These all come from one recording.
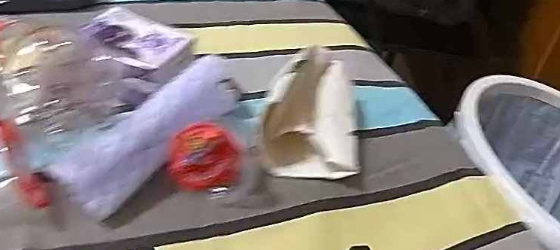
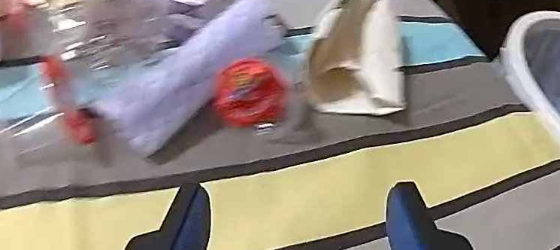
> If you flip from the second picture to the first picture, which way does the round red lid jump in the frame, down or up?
Down.
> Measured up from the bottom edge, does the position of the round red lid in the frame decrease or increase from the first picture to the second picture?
Increase.
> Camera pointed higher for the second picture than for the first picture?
No.
